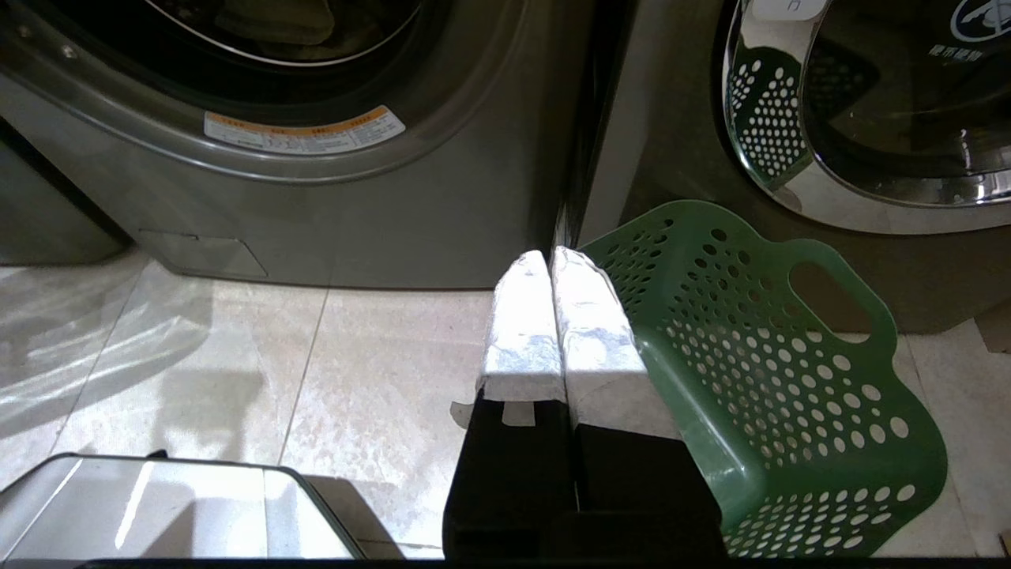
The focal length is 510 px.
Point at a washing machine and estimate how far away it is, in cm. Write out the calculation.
Position in the image: (313, 141)
Edge pixels: (33, 143), (569, 143)
Apparent span = 569 − 33 = 536 px
Actual span ≈ 65.7 cm
Distance = focal length × actual span ÷ apparent span = 510 × 65.7 ÷ 536 = 62.5 cm
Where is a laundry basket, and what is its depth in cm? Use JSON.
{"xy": [812, 437], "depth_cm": 64.7}
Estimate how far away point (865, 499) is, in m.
0.538
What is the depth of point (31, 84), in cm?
54.2
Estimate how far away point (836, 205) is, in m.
0.577
